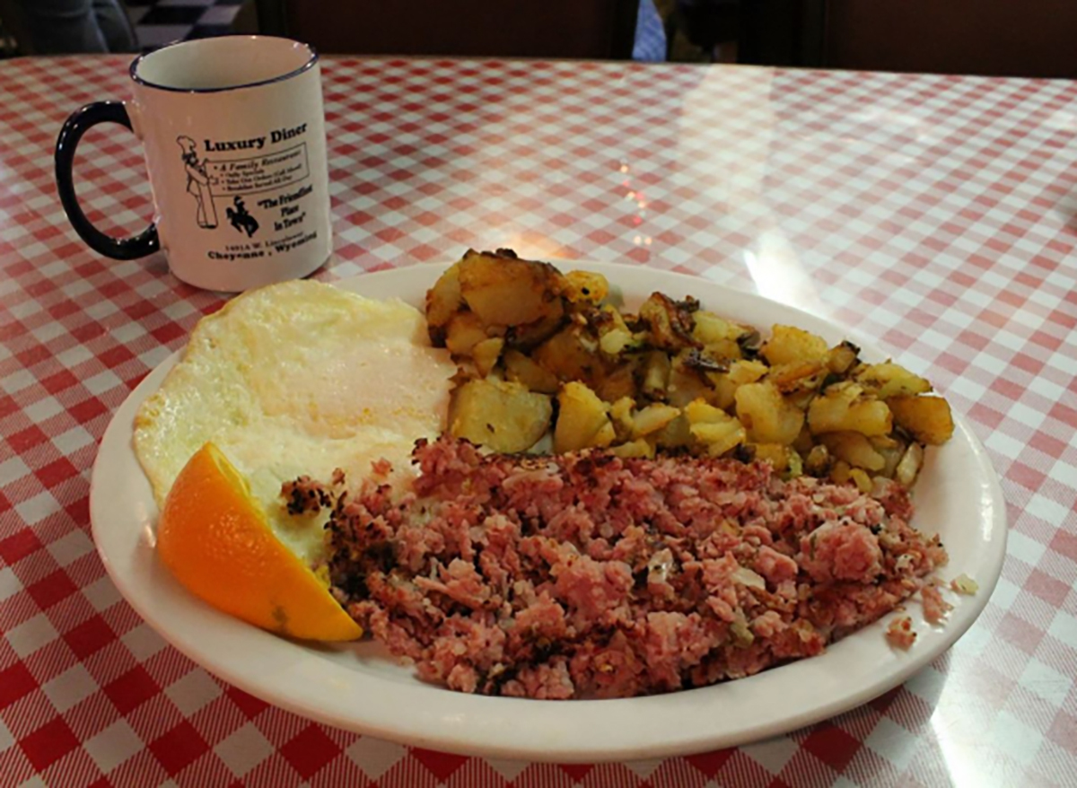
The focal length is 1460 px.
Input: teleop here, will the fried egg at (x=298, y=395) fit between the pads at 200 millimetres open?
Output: Yes
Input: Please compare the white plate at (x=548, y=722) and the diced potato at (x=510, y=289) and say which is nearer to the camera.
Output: Closer: the white plate
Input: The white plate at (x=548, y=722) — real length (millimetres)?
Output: About 246 millimetres, I think.
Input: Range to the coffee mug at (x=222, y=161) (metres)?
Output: Looks like 0.610 metres.
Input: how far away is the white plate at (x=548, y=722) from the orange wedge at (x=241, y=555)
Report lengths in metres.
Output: Estimated: 0.104 metres.
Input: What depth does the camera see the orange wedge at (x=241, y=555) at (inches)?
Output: It's roughly 17.0 inches from the lens.
